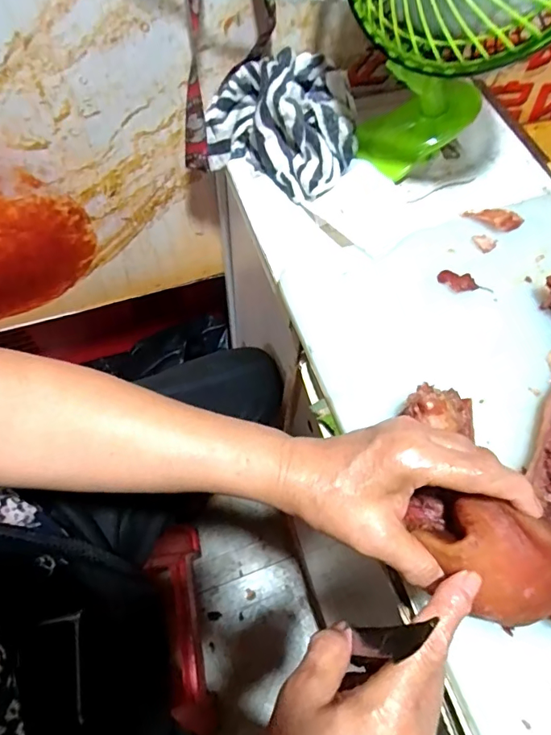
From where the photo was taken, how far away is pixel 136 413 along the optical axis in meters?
0.28

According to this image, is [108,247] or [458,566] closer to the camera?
[458,566]

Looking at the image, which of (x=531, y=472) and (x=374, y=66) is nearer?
(x=531, y=472)

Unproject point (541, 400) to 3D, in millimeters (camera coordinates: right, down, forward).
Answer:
(221, 27, 392)

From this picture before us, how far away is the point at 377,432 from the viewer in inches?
11.20

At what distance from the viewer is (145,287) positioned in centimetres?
76.4

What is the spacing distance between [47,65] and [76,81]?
0.093 feet

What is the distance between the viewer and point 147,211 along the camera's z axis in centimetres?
63.9

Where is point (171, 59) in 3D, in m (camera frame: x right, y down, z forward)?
(-0.108, -0.320, 0.490)

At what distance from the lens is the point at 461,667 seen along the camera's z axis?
1.040ft

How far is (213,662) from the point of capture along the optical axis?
870 mm

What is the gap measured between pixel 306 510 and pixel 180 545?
62.7 cm

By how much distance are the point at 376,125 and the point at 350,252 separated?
0.18 metres

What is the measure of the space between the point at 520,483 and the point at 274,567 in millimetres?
773

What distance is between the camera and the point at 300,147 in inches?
19.40

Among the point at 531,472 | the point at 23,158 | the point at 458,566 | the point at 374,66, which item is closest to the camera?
the point at 458,566

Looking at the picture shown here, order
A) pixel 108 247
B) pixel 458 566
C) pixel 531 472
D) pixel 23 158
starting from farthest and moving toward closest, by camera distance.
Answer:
pixel 108 247 → pixel 23 158 → pixel 531 472 → pixel 458 566

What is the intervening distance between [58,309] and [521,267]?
0.65 m

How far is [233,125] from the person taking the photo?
1.709 feet

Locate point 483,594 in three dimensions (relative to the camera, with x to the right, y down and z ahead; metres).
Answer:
(0.116, 0.126, 0.263)

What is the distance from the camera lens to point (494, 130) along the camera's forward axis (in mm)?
594

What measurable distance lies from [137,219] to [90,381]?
0.42m

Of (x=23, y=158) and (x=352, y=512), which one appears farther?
(x=23, y=158)
